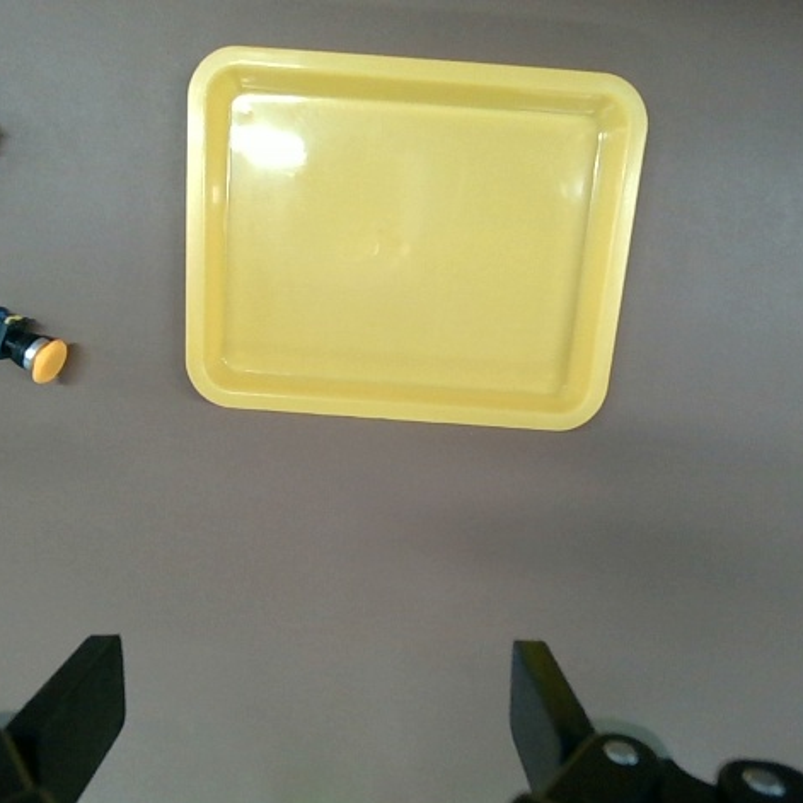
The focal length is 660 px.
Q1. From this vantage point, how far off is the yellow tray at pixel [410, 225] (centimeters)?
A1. 51.9 cm.

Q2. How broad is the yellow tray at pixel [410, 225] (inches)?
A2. Somewhere near 13.2 in.

